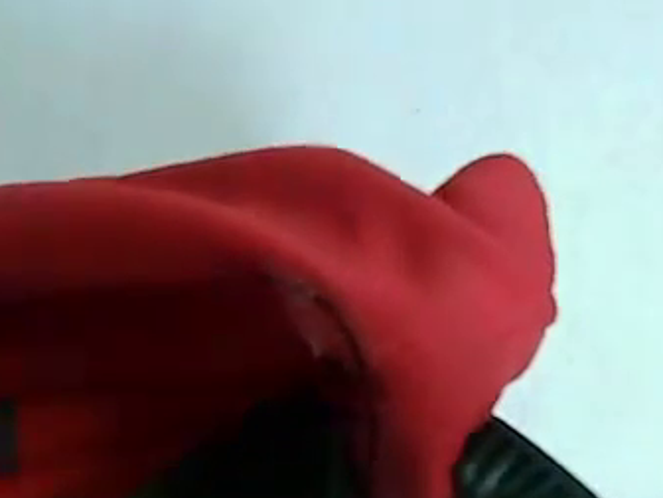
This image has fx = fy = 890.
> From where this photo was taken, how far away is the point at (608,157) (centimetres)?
22.7 cm.
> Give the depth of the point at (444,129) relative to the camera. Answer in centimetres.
22.2 cm.
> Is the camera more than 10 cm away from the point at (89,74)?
Yes.
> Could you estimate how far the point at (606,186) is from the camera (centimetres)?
22.5 cm.
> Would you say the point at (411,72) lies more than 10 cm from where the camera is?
Yes.
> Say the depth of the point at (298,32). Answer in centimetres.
22.3 cm.
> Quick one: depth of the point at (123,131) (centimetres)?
21.0 cm.
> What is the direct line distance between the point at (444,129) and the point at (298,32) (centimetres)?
4.3 cm.
